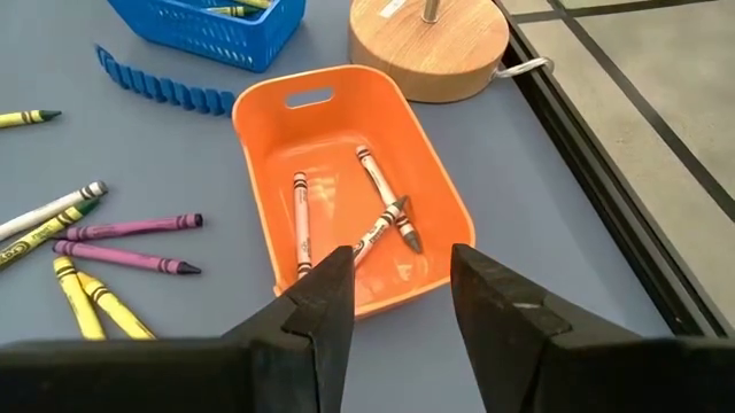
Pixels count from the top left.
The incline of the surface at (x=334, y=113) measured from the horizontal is 79 deg.
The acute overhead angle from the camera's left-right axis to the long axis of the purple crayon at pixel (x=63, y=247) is 9 deg.
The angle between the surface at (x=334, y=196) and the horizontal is 1 deg.
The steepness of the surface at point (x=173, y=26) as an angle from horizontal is 81 deg.
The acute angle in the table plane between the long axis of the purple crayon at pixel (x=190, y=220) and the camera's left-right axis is 9 deg.
